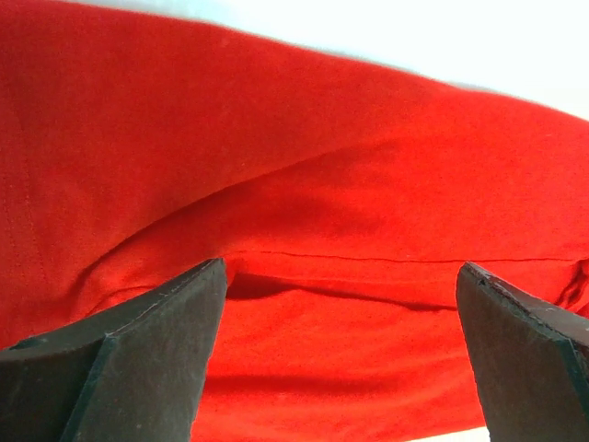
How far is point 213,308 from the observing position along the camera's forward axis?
0.144 m

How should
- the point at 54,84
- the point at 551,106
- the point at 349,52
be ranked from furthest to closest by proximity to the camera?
the point at 551,106, the point at 349,52, the point at 54,84

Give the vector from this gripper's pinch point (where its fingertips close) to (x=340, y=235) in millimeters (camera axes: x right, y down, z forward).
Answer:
(8, -12, 56)

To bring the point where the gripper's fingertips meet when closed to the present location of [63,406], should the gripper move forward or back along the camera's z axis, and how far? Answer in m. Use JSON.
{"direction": "back", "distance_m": 0.079}

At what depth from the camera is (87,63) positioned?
0.142m

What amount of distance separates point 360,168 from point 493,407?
0.394ft

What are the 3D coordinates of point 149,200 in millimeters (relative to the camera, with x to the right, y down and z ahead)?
(-59, -9, 170)

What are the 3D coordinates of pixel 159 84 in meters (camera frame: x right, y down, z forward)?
(-0.049, -0.050, 0.152)

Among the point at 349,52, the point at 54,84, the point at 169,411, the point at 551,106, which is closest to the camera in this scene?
the point at 169,411

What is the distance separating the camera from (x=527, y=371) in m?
0.087

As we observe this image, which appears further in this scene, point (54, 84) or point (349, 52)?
point (349, 52)

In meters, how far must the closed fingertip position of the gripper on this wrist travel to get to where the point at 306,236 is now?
0.053

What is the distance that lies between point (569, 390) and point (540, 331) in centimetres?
1.4

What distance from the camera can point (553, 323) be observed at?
0.268 feet

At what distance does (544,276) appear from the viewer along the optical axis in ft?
0.895

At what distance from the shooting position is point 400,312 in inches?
9.64

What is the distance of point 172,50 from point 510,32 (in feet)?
0.524

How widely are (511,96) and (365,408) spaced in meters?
0.221

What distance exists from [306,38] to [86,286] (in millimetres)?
139

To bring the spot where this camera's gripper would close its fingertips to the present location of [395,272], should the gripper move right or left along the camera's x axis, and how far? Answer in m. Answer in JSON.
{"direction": "right", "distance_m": 0.043}

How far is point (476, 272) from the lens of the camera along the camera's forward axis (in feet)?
0.409

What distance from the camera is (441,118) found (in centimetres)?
19.0

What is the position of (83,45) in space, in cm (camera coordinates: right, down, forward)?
(-7.0, -5.8, 13.9)

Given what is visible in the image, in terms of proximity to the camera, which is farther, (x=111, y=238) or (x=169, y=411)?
(x=111, y=238)

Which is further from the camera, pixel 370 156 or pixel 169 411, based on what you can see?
pixel 370 156

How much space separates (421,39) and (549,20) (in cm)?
7.9

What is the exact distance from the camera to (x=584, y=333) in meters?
0.075
